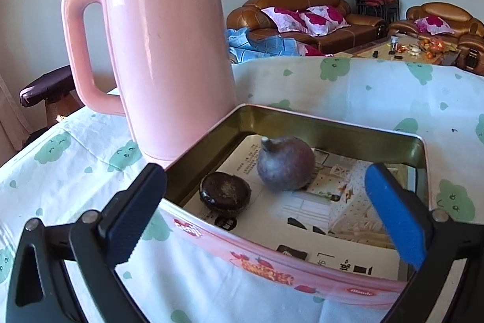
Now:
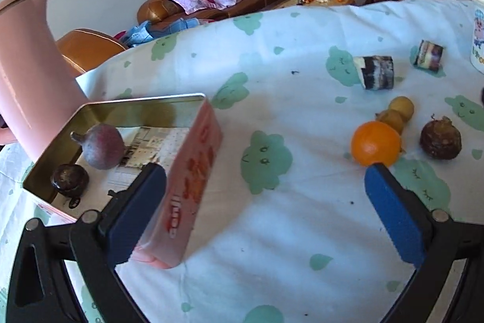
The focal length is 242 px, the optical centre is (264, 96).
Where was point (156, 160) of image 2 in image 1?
[351, 193]
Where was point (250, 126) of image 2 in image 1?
[436, 174]
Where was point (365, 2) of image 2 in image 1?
[451, 65]
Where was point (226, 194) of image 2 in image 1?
hidden
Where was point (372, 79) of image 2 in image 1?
out of view
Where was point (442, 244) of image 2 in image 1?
on the gripper
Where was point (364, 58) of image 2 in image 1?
out of view
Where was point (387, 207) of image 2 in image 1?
on the gripper
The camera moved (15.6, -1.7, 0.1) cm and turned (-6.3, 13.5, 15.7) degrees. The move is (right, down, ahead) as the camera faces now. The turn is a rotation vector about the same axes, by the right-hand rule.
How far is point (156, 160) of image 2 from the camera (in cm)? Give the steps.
In image 1: (351, 193)
Lens distortion: too large to triangulate
Depth ≈ 22.1 cm
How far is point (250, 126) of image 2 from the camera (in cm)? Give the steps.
In image 1: (436, 174)
Lens distortion: too large to triangulate
Depth ≈ 24.1 cm
